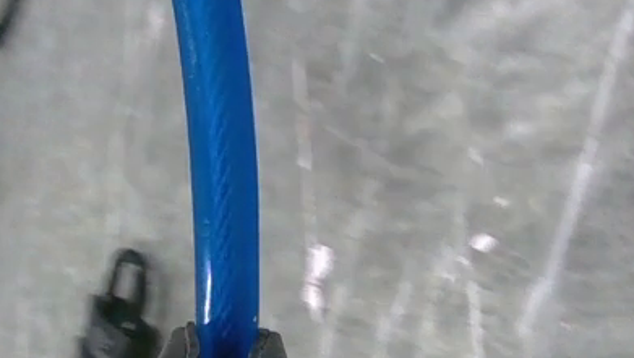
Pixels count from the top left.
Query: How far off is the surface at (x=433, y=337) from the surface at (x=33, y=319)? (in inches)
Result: Roughly 15.7 inches.
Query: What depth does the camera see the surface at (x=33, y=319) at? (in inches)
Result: Maybe 21.3 inches.
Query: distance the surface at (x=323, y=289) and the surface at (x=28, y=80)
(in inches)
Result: roughly 13.6 inches
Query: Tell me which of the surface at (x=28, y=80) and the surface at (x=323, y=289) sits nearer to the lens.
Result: The surface at (x=323, y=289) is nearer the lens.
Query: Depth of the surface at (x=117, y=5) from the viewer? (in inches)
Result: 16.7 inches.
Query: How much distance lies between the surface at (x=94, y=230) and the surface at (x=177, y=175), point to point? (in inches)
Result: They're about 4.4 inches apart.
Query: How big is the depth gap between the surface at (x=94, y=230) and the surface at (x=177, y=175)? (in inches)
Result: Just about 3.0 inches.
